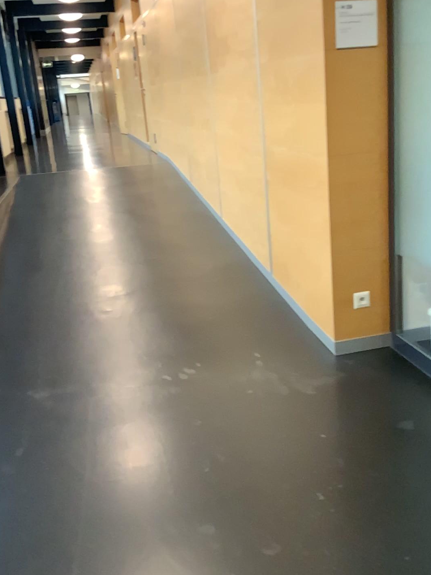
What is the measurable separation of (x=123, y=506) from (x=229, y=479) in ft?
1.30

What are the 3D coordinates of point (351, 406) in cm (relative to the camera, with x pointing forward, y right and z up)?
(290, 61, -53)

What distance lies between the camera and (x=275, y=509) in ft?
7.36

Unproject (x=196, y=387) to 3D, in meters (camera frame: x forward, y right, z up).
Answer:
(3.20, -0.09, -0.49)

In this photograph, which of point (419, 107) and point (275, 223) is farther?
point (275, 223)

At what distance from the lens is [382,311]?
3.40 metres

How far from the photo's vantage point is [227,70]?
4.92m

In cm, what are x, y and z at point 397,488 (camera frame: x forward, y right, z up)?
(229, 64, -71)

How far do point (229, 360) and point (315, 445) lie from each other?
96 cm

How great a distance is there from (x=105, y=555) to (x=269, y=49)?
9.75 ft

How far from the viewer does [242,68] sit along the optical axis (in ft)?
14.8

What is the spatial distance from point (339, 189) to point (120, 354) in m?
1.51

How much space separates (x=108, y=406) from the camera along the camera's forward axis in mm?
3088

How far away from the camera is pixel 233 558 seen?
2.04 m

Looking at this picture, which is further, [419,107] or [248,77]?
[248,77]

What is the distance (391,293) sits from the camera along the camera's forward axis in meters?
3.39

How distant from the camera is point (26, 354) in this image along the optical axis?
3752 millimetres

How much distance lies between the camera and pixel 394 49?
304 cm

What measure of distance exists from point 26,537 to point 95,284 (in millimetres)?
2597

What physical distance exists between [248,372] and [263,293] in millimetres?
1137
